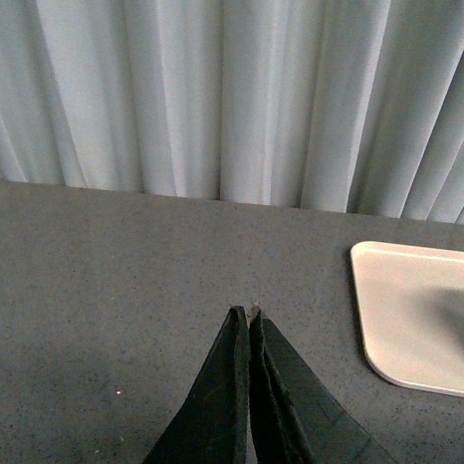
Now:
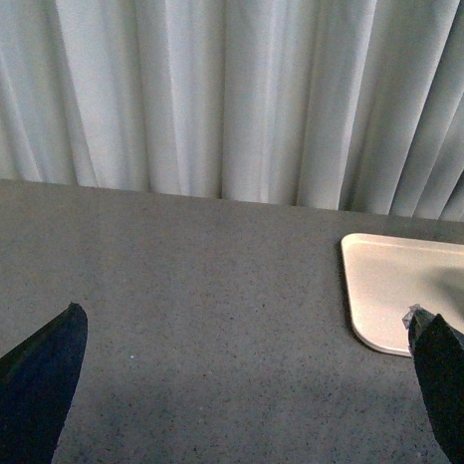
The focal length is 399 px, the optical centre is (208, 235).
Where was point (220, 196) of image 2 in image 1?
[218, 196]
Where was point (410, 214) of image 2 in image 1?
[425, 217]
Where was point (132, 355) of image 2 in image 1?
[119, 391]
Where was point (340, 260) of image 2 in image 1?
[349, 272]
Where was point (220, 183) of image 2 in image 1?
[218, 182]
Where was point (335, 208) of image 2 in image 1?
[342, 210]
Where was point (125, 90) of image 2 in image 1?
[114, 84]
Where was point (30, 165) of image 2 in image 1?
[13, 164]
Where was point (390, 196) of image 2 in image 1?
[403, 198]
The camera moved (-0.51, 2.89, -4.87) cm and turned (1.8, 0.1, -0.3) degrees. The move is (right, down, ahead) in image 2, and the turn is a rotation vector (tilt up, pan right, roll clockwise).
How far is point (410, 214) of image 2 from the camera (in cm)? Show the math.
Match in image 1: (425, 217)
Lens distortion: small
With the camera's turn undone = (425, 217) rotated by (-1.8, -0.1, 0.3) degrees = (424, 231)
Shift in y = 231 − 214 = 17 px
Pixels from centre = 231 − 235 = -4 px
Depth = (focal length × move down − pixels from centre × move ahead) ÷ shift = (399 × 2.89 − (-4) × (-4.87)) ÷ 17 = (1153.11 − 19.48) ÷ 17 = 1133.63 ÷ 17 = 66.7 cm
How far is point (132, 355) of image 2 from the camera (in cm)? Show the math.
Match in image 1: (119, 391)
Lens distortion: small
With the camera's turn undone = (119, 391) rotated by (-1.8, -0.1, 0.3) degrees = (116, 405)
Shift in y = 405 − 355 = 50 px
Pixels from centre = 405 − 235 = 170 px
Depth = (focal length × move down − pixels from centre × move ahead) ÷ shift = (399 × 2.89 − 170 × (-4.87)) ÷ 50 = (1153.11 − (-827.9)) ÷ 50 = 1981.01 ÷ 50 = 39.6 cm
